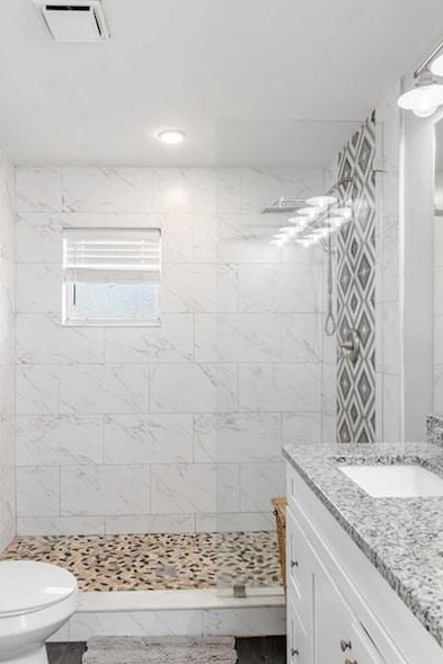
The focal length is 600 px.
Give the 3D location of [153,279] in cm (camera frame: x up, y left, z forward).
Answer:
(34, 44, 384)

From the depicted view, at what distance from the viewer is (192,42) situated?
2.22m

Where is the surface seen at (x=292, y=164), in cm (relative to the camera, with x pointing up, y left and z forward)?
(83, -35, 297)

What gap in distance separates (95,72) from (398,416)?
1891mm

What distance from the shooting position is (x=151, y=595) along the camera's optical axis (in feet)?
8.83

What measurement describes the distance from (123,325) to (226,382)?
97 centimetres

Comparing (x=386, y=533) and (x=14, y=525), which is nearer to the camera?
(x=386, y=533)

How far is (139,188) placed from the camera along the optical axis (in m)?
3.79

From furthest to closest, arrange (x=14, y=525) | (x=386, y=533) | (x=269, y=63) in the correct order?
(x=14, y=525) → (x=269, y=63) → (x=386, y=533)

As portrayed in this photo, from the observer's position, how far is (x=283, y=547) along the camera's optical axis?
8.53ft

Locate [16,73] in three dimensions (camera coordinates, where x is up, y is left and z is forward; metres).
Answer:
(1.08, 0.86, 2.48)

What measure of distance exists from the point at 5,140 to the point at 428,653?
3.23 meters

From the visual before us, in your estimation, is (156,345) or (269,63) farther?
(156,345)

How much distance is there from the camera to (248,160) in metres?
3.06

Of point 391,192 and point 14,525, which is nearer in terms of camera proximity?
point 391,192

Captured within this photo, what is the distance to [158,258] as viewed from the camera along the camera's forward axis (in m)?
3.84

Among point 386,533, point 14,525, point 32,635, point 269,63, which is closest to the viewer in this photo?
point 386,533

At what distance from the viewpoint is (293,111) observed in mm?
2913

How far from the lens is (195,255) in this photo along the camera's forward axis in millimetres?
3809

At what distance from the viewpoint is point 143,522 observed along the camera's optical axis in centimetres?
373

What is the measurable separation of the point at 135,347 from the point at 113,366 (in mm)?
187

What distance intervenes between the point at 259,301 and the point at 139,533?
1.77m

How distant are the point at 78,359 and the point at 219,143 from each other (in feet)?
5.25
